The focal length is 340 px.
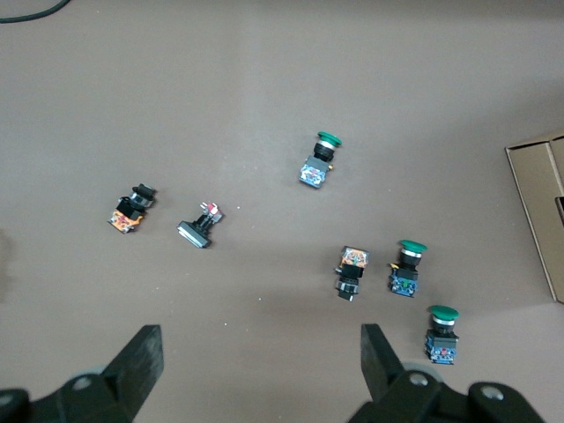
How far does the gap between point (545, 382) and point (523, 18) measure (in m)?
0.543

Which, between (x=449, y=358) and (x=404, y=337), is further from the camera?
(x=404, y=337)

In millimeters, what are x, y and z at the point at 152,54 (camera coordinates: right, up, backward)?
(-205, 248, -528)

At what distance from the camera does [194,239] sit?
19.79 inches

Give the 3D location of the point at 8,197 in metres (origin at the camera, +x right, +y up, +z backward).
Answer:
(-0.445, 0.024, -0.545)

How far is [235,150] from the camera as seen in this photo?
525mm

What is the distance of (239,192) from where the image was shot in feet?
1.728

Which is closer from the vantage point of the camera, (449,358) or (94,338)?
(449,358)

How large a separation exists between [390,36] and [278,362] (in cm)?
52.8

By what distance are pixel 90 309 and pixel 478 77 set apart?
2.299 feet

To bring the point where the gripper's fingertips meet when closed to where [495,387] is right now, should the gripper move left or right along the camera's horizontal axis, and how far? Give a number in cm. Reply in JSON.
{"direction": "right", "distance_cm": 7.2}

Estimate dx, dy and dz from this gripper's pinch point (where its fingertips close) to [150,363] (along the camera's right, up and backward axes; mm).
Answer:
(-44, -2, 26)

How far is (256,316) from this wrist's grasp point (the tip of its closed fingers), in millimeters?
382

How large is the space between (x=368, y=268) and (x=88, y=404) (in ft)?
1.519

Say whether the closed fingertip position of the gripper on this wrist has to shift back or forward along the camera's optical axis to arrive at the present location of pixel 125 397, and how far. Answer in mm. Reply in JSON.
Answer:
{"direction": "back", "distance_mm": 47}

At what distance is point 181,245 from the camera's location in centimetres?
53.3

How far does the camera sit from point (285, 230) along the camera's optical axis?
20.65 inches

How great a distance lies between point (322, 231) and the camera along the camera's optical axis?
52.2cm

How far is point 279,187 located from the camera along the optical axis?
52.3cm

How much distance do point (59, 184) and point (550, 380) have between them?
2.679 feet

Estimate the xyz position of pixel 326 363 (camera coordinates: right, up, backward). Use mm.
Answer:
(65, -234, -527)

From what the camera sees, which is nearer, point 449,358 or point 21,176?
point 449,358

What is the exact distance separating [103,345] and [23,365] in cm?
13.9

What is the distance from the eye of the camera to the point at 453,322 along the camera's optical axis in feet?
1.592

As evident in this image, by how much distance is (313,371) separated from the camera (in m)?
0.528
